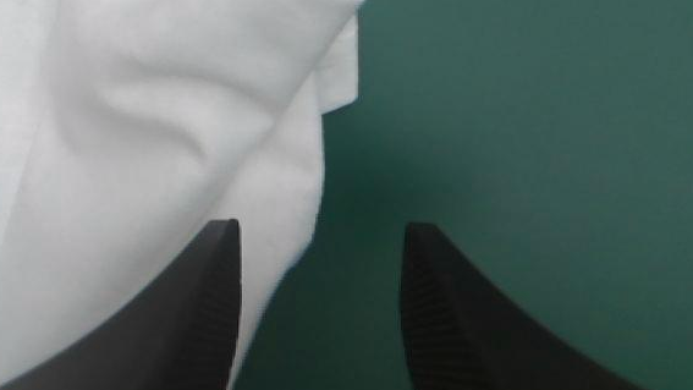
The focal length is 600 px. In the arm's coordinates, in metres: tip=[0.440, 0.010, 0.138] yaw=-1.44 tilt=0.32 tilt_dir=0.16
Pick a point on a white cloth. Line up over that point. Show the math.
White cloth: at (181, 25)
Where the gripper would land: (319, 209)
Offset right in the image ≈ -0.038 m
Offset up in the image ≈ 0.052 m
Image right, in the arm's axes = (cos(yaw), sin(yaw)) = (cos(-1.44), sin(-1.44)) = (0.130, -0.991)
Image up, in the arm's axes = (-sin(yaw), cos(yaw)) = (0.991, 0.130)
Move = offset right × image right + offset up × image up = -0.038 × (0.130, -0.991) + 0.052 × (0.991, 0.130) = (0.047, 0.044) m
Target = tip + move = (0.440, 0.010) + (0.047, 0.044) = (0.487, 0.054) m
Distance to move = √(0.047² + 0.044²) = 0.064 m
Lined up before the move (within 0.02 m)? 0.064 ≥ 0.02, so no
